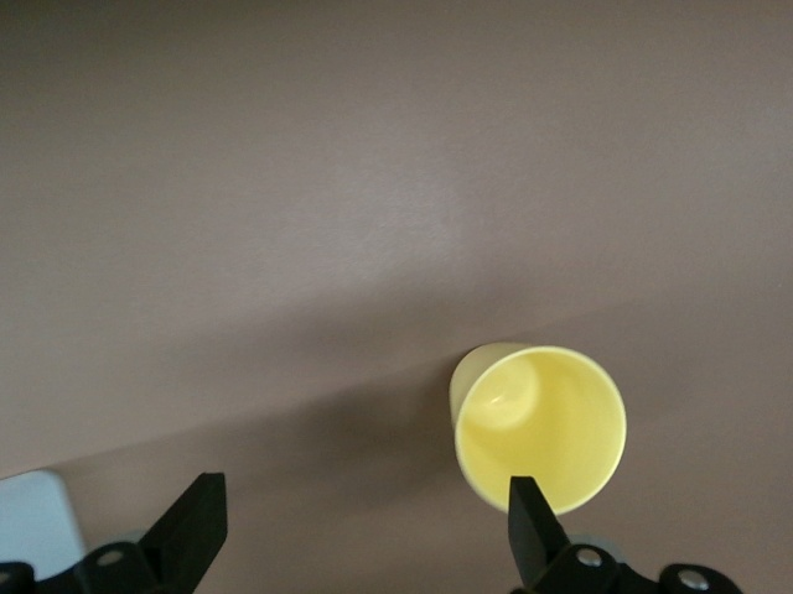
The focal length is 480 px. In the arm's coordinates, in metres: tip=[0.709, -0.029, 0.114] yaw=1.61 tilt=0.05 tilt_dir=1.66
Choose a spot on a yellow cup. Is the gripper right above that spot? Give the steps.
Yellow cup: pixel (538, 411)
Spot straight below the gripper: (372, 387)
Gap right in the picture ≈ 0.097 m
Gap up in the picture ≈ -0.015 m
Picture right, in the arm's axes = (cos(yaw), sin(yaw)) = (cos(1.61), sin(1.61)) = (-0.039, 0.999)
Picture up, in the arm's axes = (-sin(yaw), cos(yaw)) = (-0.999, -0.039)
Move = gap right · picture right + gap up · picture up = 0.097 · (-0.039, 0.999) + (-0.015) · (-0.999, -0.039) = (0.011, 0.097) m
Goal = tip + move = (0.709, -0.029) + (0.011, 0.097) = (0.720, 0.068) m
Length of the move = √(0.011² + 0.097²) = 0.098 m
Lined up (within 0.02 m)? 0.098 ≥ 0.02, so no
